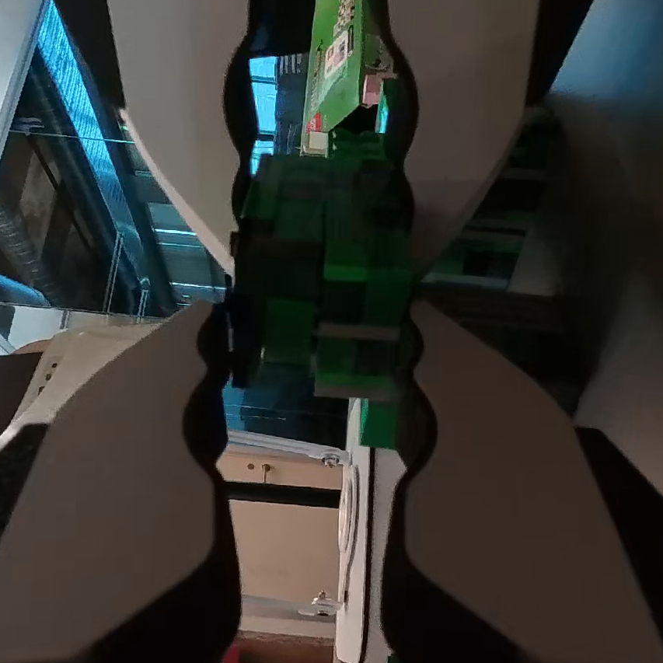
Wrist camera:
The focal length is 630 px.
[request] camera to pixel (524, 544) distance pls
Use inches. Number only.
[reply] 2.9
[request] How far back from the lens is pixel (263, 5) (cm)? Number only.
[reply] 11.4
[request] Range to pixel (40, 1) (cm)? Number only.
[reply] 358.8
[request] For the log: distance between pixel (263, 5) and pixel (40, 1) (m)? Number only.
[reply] 4.260
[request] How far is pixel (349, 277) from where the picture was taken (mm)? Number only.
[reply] 120
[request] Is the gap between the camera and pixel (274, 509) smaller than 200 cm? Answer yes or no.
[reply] no
